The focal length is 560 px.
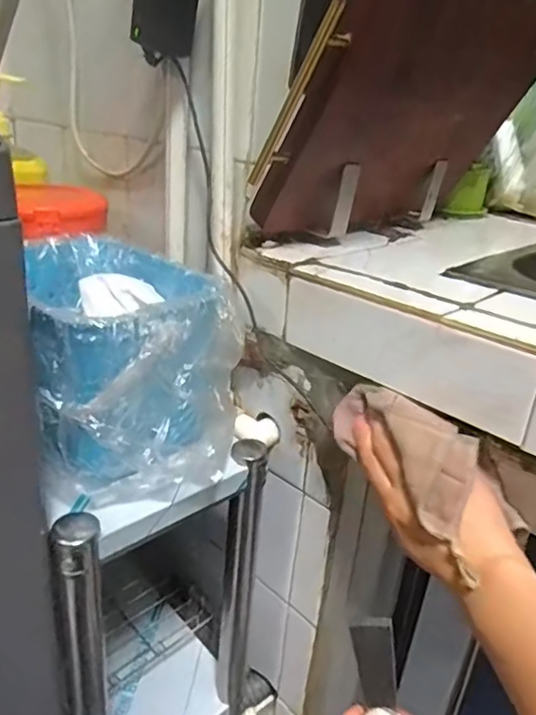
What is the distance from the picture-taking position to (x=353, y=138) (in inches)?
18.64

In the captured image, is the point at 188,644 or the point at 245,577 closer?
the point at 245,577

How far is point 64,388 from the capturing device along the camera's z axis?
379mm

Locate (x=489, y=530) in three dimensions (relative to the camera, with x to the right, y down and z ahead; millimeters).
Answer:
(154, 120, 395)

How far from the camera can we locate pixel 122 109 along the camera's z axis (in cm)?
64.4

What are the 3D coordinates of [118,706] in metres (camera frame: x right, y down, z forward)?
(-0.159, 0.371, 0.605)

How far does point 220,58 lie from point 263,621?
2.112ft

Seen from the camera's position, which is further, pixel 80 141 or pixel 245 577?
pixel 80 141

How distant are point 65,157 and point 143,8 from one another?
294 millimetres

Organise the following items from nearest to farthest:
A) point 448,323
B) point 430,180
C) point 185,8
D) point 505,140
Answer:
point 448,323, point 185,8, point 430,180, point 505,140

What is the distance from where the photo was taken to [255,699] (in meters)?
0.700

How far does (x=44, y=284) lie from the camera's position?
528mm

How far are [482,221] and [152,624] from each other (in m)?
0.662

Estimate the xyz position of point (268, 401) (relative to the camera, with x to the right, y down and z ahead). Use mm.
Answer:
(1, 43, 561)

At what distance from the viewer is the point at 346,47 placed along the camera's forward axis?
403mm

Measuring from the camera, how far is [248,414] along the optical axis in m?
0.579

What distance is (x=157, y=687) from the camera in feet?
2.064

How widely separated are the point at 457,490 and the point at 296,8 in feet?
1.350

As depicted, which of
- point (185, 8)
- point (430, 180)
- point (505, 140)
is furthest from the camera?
point (505, 140)

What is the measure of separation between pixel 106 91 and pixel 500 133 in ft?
1.672

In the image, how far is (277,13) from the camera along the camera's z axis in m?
0.462

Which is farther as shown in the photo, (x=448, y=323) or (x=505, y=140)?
(x=505, y=140)
